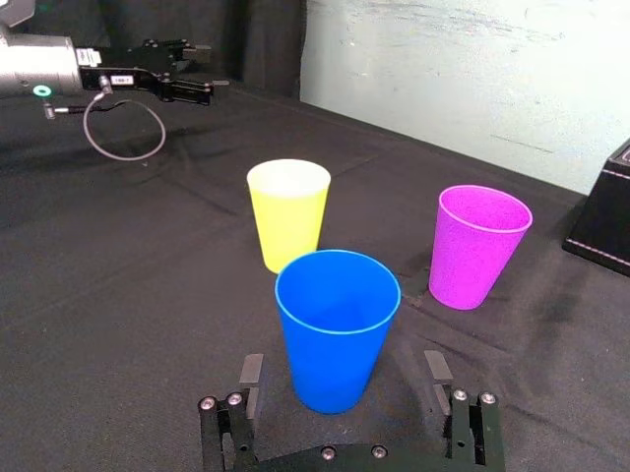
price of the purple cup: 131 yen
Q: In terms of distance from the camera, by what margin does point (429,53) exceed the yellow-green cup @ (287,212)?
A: roughly 53 cm
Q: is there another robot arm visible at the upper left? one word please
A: yes
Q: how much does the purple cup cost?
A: 131 yen
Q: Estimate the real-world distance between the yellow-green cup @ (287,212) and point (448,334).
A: roughly 15 cm
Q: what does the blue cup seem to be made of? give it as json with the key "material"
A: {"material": "plastic"}
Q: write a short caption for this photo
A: three colorful cups on dark cloth
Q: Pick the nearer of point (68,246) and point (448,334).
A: point (448,334)
